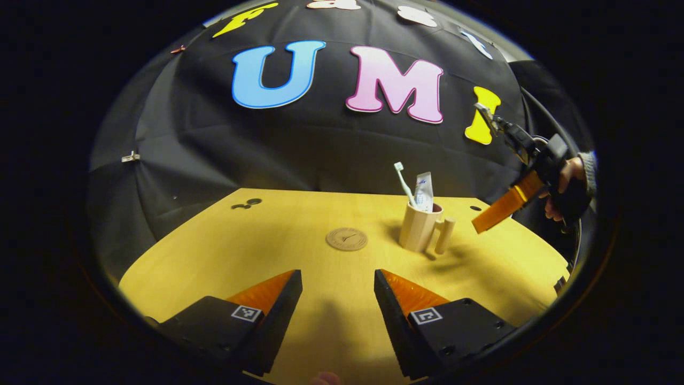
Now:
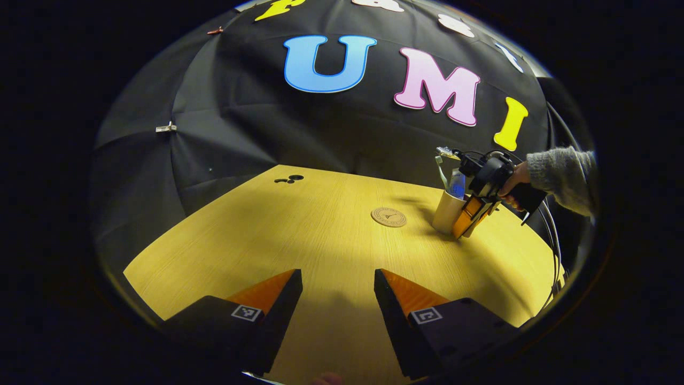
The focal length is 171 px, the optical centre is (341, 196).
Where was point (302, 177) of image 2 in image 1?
[260, 201]
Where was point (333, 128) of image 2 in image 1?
[286, 144]
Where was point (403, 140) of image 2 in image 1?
[362, 148]
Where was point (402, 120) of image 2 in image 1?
[358, 126]
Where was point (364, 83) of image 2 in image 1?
[313, 91]
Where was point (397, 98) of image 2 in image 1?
[350, 102]
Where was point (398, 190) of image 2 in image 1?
[364, 204]
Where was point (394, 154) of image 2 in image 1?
[355, 165]
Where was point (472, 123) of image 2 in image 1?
[438, 119]
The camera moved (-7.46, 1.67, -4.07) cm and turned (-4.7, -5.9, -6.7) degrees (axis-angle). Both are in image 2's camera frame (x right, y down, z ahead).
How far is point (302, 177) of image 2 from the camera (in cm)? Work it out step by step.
In image 1: (260, 201)
Lens distortion: too large to triangulate
Depth ≈ 58.1 cm
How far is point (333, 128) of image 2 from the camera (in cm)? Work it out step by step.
In image 1: (286, 144)
Lens distortion: too large to triangulate
Depth ≈ 57.1 cm
